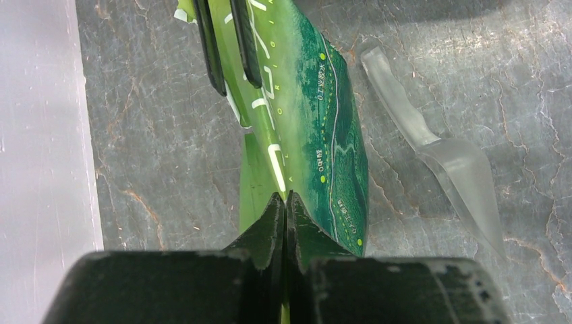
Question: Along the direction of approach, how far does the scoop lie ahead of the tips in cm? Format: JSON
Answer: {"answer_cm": 8.2}

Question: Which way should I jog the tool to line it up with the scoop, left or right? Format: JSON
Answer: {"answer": "right"}

